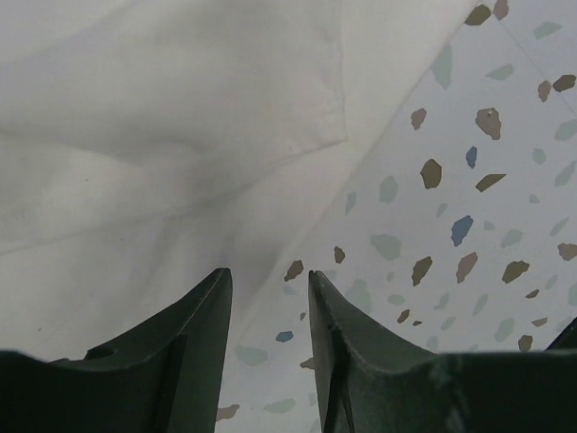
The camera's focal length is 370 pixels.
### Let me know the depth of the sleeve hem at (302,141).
Approximately 0.169 m.

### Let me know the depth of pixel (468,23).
Approximately 0.167 m.

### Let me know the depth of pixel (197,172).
Approximately 0.163 m.

